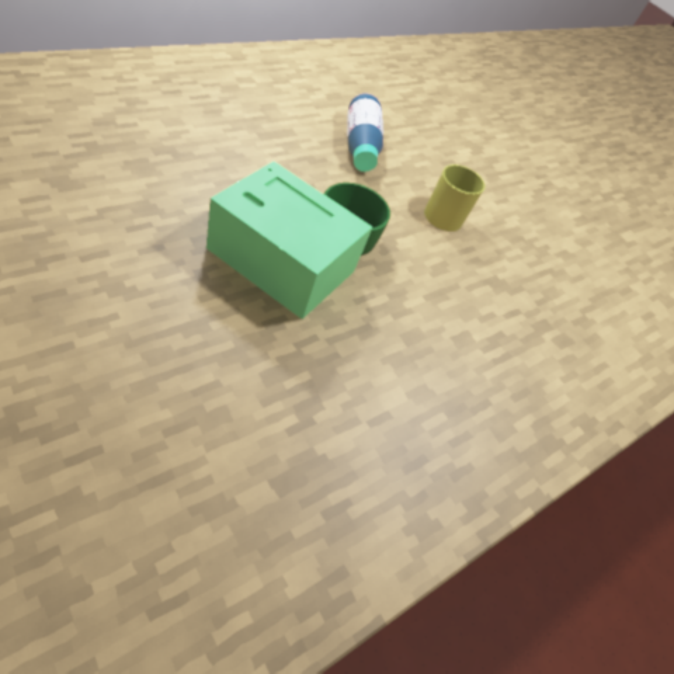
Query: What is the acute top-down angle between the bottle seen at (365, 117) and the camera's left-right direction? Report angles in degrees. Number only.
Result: 89
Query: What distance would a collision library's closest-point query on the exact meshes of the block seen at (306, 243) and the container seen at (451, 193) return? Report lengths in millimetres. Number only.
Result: 145
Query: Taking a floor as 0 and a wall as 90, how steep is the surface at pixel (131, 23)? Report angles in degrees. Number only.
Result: 90
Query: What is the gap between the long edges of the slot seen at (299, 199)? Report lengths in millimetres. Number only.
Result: 21
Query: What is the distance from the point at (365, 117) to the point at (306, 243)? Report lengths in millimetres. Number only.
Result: 282
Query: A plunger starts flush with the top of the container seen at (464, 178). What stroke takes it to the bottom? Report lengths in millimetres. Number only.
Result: 53
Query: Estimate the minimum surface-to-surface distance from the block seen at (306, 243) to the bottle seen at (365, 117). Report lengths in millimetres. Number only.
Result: 138
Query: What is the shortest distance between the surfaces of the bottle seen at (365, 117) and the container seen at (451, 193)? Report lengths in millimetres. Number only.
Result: 77
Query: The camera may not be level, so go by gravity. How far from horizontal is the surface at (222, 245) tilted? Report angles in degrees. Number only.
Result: 90
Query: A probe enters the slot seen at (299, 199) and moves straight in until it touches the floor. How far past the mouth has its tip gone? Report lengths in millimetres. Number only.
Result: 3
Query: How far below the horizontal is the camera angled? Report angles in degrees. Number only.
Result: 51
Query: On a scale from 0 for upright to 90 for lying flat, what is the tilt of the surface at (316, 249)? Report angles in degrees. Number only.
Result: 90
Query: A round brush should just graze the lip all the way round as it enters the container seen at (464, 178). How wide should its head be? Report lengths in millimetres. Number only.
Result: 50
